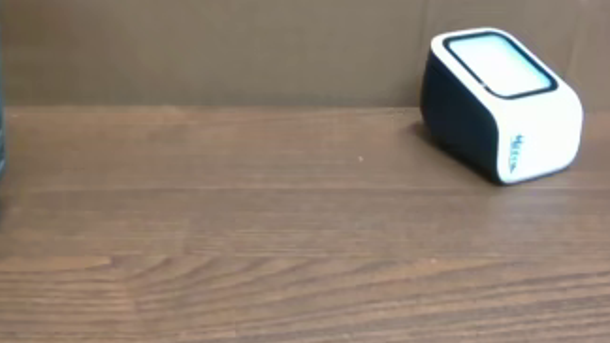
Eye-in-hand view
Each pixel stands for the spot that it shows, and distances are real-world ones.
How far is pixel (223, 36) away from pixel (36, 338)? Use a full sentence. As the crow flies, pixel (223, 36) to pixel (36, 338) is 36.3 cm.
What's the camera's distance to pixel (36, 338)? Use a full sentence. The camera's distance to pixel (36, 338) comes out to 32.4 cm.
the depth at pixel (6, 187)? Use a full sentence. From where the picture was taken, pixel (6, 187) is about 46.2 cm away.
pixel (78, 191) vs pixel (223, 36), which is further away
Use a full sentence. Of pixel (78, 191) and pixel (223, 36), the more distant from the viewpoint is pixel (223, 36).
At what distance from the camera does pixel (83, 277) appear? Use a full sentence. The z-distance from the camera to pixel (83, 277) is 37.1 cm.
